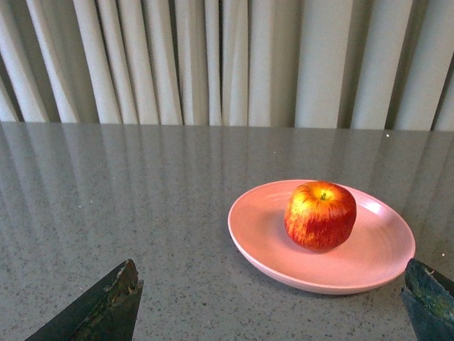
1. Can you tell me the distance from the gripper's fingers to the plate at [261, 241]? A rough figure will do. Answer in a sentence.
Right now, the plate at [261, 241] is 10 in from the gripper tips.
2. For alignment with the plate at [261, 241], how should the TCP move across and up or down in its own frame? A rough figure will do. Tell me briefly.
Move the gripper 1 in right and 6 in down.
